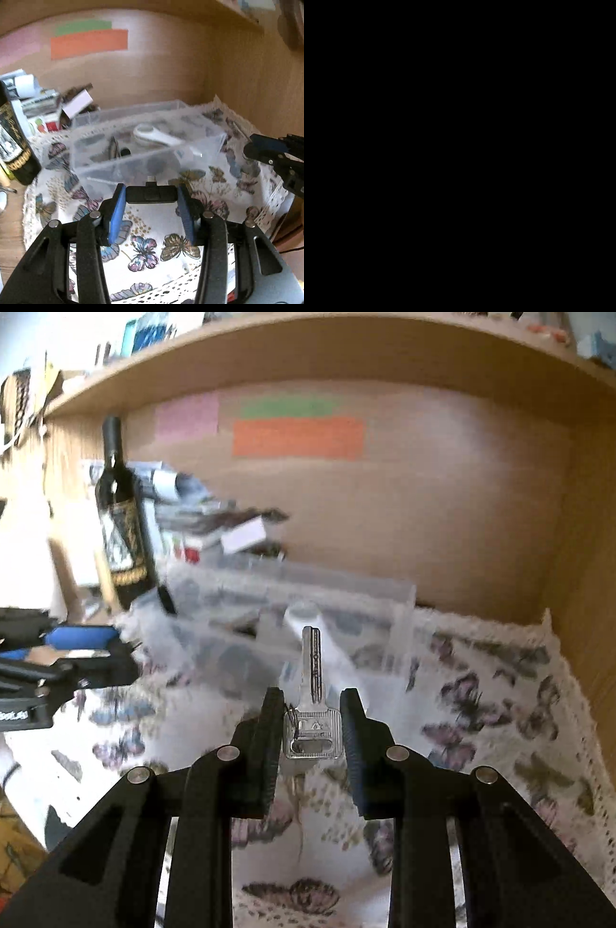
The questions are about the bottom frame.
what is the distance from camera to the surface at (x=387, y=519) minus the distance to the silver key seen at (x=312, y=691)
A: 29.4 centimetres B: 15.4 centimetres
A: 29.4 centimetres
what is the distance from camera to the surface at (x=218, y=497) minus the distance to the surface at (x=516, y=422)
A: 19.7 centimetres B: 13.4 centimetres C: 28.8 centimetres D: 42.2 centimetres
A: 19.7 centimetres
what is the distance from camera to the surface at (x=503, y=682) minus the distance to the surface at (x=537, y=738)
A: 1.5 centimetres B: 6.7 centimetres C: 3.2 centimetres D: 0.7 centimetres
B: 6.7 centimetres
